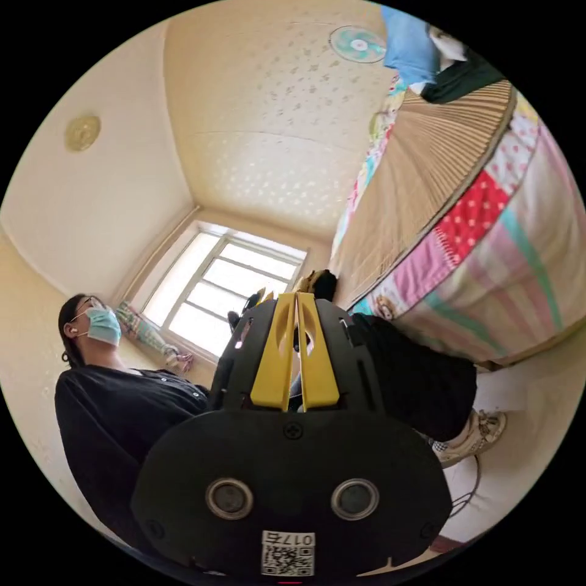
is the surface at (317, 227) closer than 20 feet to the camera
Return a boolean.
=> True
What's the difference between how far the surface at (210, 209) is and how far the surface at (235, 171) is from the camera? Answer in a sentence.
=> Along the optical axis, the surface at (210, 209) is offset behind the surface at (235, 171) by 2.5 feet.
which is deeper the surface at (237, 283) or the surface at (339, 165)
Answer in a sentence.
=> Of the surface at (237, 283) and the surface at (339, 165), the more remote from the camera is the surface at (237, 283).
